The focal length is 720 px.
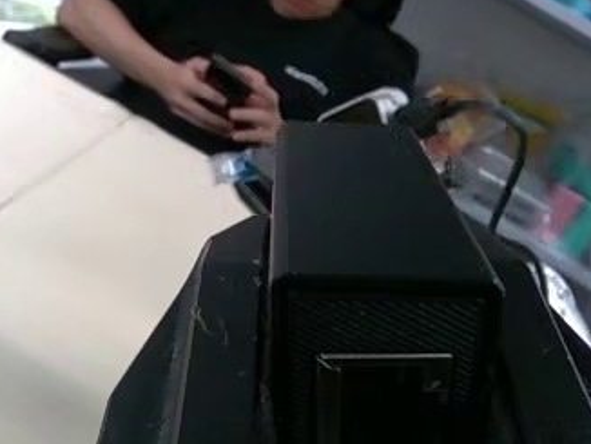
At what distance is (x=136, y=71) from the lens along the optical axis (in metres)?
1.068

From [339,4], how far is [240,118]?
391 millimetres

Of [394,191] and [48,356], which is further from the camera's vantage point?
[48,356]

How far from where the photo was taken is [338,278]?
0.064 meters

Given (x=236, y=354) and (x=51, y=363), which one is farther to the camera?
(x=51, y=363)

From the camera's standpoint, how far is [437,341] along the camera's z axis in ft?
0.216

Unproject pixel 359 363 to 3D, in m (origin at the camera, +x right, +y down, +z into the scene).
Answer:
(0.006, 0.013, 0.066)

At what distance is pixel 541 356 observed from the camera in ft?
0.227

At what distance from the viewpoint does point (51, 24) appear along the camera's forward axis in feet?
3.633

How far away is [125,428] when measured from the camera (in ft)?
0.203

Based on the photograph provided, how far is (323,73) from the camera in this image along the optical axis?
118.2 centimetres

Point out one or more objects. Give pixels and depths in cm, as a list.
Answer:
- box (372, 276): 6.5 cm
- table (57, 194): 53.6 cm

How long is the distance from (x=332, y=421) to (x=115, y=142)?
0.647m

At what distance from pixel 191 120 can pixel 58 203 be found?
19.39 inches

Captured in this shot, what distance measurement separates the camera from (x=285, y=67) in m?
1.171

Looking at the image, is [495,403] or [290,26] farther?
[290,26]

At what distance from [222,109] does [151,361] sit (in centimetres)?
91.9

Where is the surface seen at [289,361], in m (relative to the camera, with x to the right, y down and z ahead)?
(-0.001, 0.013, 0.066)
